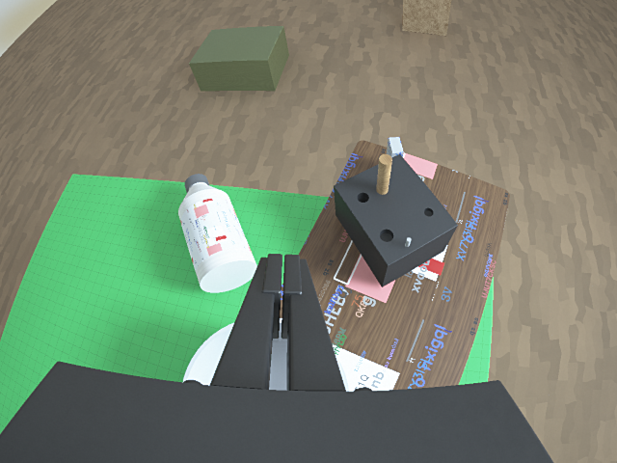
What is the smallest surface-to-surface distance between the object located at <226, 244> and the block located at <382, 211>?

Around 10.7 cm.

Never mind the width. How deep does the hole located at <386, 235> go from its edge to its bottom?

Around 0.8 cm.

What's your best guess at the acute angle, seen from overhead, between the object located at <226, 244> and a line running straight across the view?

Around 65°.

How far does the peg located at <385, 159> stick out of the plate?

Around 4.9 cm.

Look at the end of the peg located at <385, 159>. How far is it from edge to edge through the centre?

Around 1.2 cm.

